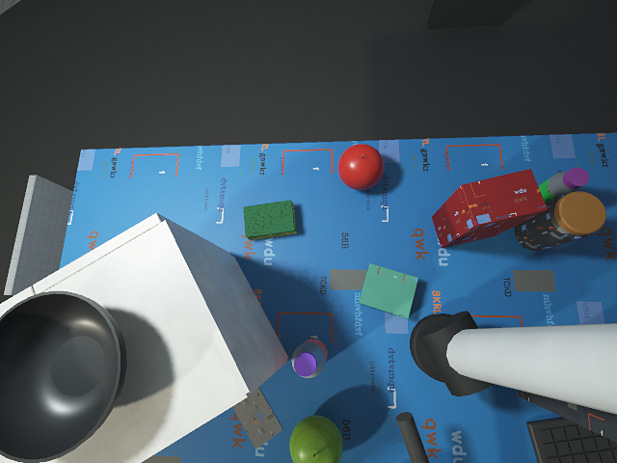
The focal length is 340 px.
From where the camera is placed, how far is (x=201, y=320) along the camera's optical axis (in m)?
0.36

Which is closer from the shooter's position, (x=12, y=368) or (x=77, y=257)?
(x=12, y=368)

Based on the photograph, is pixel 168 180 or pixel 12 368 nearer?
pixel 12 368

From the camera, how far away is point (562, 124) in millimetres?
1609

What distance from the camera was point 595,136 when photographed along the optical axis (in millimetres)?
634

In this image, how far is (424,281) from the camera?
1.978ft

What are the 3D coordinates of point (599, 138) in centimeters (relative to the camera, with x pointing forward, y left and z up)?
(63.2, -53.5, 17.1)

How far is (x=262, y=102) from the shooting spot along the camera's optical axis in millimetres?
1787

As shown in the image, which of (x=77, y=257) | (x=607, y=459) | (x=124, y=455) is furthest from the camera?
(x=77, y=257)

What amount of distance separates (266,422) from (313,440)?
111mm

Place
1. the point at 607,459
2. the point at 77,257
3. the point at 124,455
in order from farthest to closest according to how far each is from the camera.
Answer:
the point at 77,257 > the point at 607,459 > the point at 124,455

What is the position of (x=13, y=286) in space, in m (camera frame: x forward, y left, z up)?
(1.361, 1.166, -0.219)

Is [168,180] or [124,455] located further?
[168,180]

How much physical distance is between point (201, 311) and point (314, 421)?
0.932 feet

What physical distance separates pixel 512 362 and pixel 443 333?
14.5 centimetres

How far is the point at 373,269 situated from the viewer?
589 millimetres

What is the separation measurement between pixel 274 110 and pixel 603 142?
4.670ft

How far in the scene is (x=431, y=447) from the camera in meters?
0.54

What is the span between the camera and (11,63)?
200.6 centimetres

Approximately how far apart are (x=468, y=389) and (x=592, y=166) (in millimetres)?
478

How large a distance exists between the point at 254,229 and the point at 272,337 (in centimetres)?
19.2

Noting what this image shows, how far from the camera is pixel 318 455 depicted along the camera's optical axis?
1.604 feet

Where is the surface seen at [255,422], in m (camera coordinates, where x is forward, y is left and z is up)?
(0.575, 0.088, -0.318)
